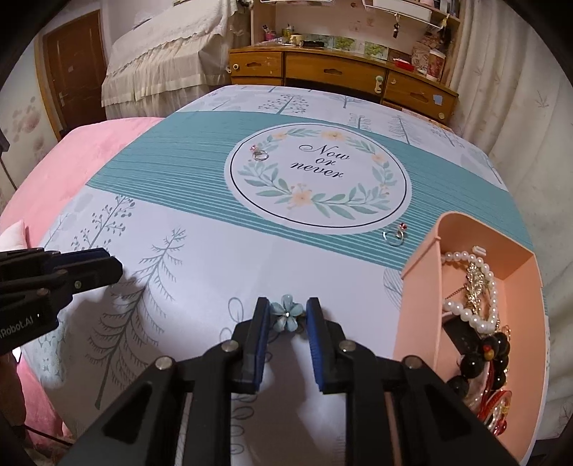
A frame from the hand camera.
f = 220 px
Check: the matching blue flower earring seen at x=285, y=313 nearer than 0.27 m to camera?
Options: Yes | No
Yes
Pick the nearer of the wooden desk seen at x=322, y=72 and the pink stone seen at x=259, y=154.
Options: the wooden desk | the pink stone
the pink stone
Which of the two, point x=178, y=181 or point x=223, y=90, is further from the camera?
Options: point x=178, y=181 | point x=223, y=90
point x=223, y=90
